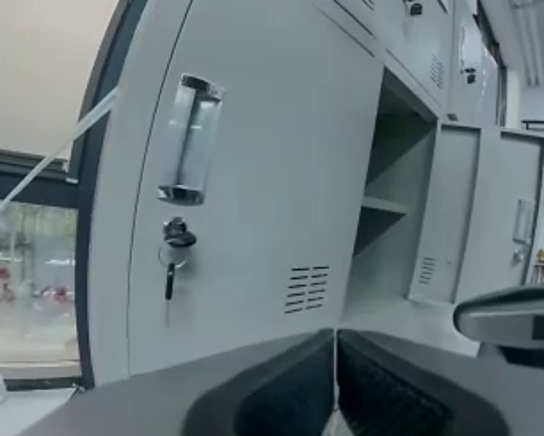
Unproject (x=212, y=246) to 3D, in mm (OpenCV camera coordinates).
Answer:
(-56, 27, 258)

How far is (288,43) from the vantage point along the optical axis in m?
0.26

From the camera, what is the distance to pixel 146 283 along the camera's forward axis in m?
0.23

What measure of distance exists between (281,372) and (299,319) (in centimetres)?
27.8

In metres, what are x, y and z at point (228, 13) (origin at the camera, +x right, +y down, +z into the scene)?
(-0.049, -0.190, 0.217)

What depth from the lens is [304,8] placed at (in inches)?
10.19

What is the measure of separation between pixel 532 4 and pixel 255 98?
6.02 metres

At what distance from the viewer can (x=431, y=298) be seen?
0.53 meters

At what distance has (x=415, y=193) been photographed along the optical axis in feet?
1.84

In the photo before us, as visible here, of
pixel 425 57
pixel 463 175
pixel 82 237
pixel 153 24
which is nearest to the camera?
pixel 153 24

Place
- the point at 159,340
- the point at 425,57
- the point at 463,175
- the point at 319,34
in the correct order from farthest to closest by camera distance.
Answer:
the point at 463,175, the point at 425,57, the point at 319,34, the point at 159,340

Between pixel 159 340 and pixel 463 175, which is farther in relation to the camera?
pixel 463 175

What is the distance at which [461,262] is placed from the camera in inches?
19.25

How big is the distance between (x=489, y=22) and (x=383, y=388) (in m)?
5.99

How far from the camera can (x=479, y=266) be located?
46.7 cm

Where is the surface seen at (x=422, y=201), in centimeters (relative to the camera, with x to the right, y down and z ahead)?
(33.9, -3.3, 54.5)

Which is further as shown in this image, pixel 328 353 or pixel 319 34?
pixel 319 34

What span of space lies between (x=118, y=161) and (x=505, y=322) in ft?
1.04

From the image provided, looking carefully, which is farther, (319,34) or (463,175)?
(463,175)

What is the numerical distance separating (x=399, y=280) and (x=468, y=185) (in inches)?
10.72

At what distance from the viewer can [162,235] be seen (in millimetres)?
229

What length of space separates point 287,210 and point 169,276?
5.68 inches

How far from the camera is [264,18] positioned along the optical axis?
0.24 meters
